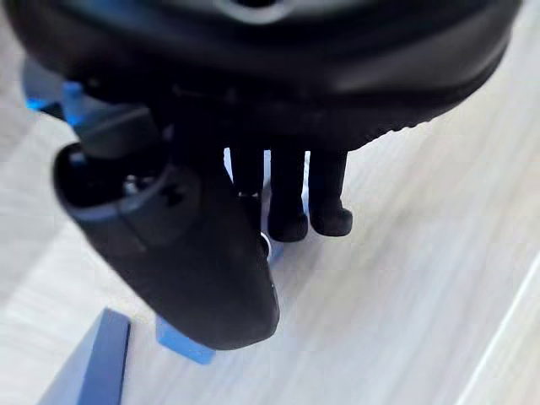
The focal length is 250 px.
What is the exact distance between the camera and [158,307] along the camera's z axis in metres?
0.07

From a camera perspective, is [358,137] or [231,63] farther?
[358,137]

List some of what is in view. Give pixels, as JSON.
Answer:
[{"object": "folder", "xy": [181, 341]}]

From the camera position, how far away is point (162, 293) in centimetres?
6.2

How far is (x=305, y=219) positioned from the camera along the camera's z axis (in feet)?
0.39

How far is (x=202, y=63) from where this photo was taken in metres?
0.04

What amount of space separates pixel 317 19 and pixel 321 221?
0.278 ft

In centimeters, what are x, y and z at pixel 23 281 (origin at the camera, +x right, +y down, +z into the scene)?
(-34.1, 10.5, 34.0)

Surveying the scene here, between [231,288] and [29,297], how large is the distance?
441 millimetres

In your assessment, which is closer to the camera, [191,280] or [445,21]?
[445,21]

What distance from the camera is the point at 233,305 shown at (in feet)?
0.23

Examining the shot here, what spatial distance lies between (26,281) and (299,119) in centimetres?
46.3

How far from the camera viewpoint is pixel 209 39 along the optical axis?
41mm

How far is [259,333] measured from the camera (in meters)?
0.08

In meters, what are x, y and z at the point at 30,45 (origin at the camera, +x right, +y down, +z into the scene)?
(-0.042, -0.027, 0.042)

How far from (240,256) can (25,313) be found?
458 millimetres

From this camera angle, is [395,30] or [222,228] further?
[222,228]

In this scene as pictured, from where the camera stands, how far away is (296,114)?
5.5cm
